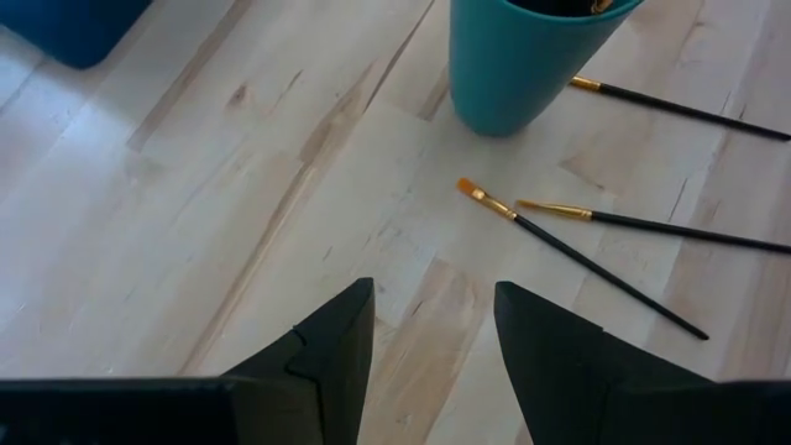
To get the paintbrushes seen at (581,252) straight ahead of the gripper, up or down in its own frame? Down
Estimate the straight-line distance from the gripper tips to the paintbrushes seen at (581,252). About 172 millimetres
